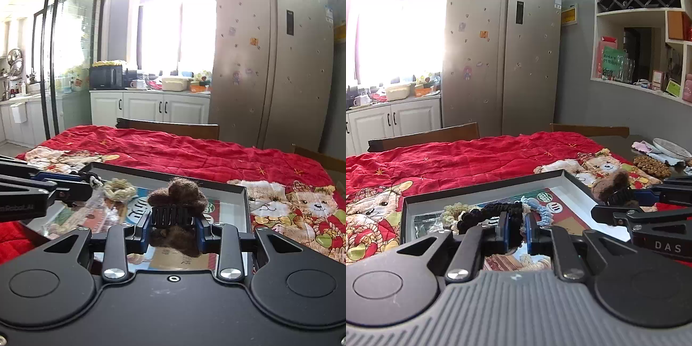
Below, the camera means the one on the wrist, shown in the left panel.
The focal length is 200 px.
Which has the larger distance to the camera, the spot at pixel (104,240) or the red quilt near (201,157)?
The red quilt near (201,157) is the more distant one.
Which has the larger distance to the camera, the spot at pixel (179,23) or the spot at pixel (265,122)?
The spot at pixel (179,23) is the more distant one.
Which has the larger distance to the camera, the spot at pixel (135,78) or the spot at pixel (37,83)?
The spot at pixel (37,83) is the more distant one.
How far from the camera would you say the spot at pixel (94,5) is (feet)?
5.4 ft from the camera.
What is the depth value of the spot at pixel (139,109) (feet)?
Maybe 6.2 ft.
